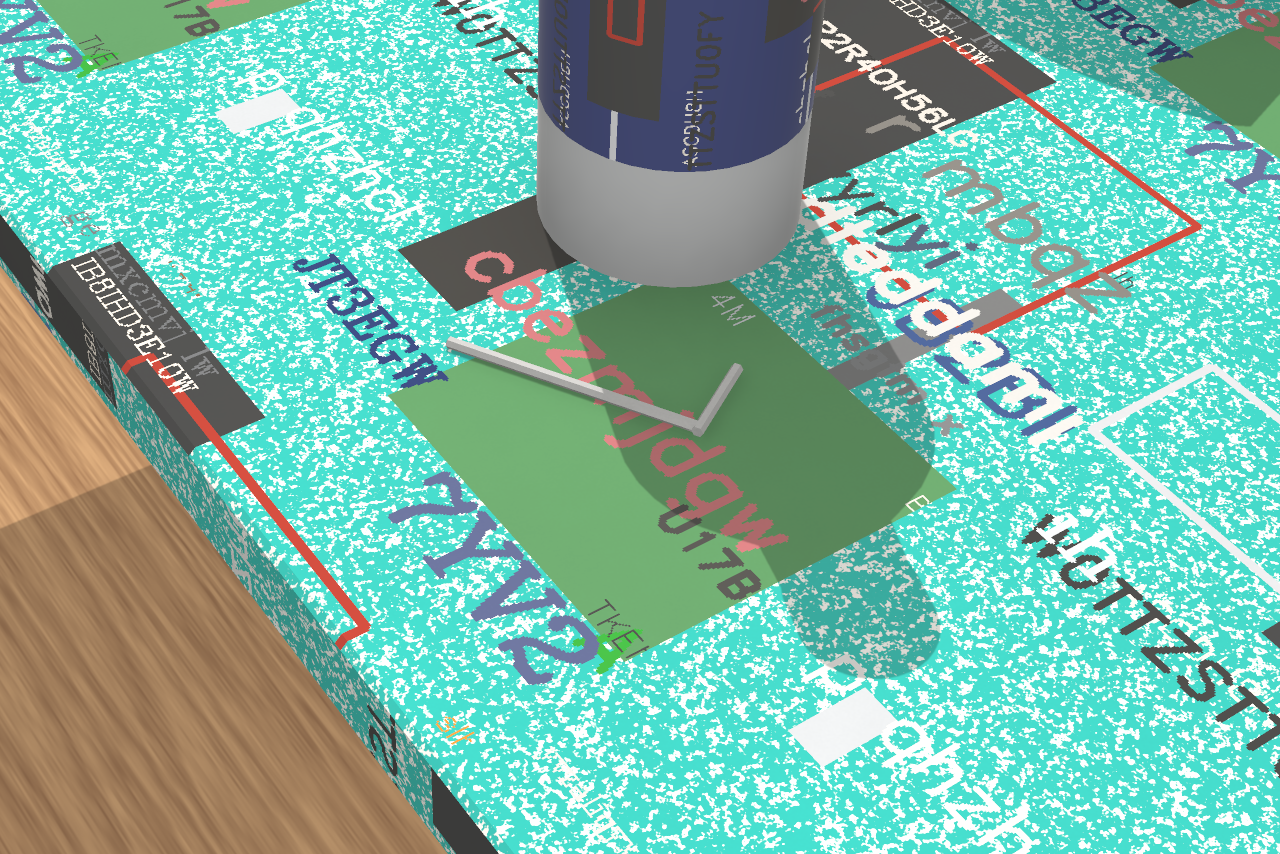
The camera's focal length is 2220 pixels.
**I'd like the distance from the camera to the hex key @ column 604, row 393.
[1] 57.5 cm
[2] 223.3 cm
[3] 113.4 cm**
[1]

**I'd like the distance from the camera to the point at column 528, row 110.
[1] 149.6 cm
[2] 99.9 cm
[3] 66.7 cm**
[3]

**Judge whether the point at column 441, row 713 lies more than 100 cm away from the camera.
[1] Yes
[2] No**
[2]

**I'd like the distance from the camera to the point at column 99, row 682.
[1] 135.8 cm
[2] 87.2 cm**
[1]

